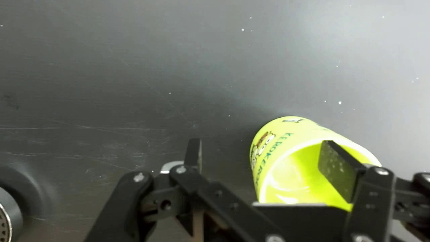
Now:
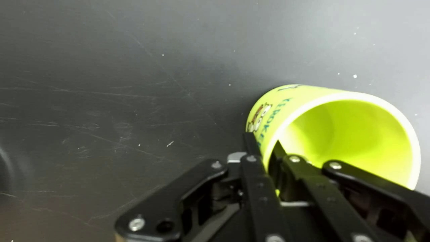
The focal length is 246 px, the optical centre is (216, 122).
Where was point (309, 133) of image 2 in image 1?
[303, 155]
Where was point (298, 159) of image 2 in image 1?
moved
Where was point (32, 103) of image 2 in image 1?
[59, 139]
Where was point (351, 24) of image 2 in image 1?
[334, 58]
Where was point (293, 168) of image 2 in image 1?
on the gripper
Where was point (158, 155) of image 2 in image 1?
hidden
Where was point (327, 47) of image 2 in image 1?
[314, 79]
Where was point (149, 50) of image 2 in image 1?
[158, 89]
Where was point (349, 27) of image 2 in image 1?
[332, 61]
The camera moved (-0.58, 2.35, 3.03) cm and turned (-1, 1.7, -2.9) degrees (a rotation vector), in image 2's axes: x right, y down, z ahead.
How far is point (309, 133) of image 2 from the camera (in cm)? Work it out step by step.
Same point in image 1: (303, 155)
Lens distortion: small
With the camera's turn undone = (303, 155) rotated by (1, -1.7, 2.9) degrees = (293, 154)
Parallax in y = 154 - 133 = 21 px
Pixels from centre = 154 - 122 = 32 px
Depth = (focal length * move down - pixels from centre * move ahead) / parallax = (246 * 2.35 - 32 * 3.03) / 21 = (578.1 - 96.96) / 21 = 481.14 / 21 = 22.9 cm
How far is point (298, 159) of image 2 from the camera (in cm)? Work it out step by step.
Same point in image 1: it moved, so can't triangulate
Depth by eye ≈ 12.8 cm
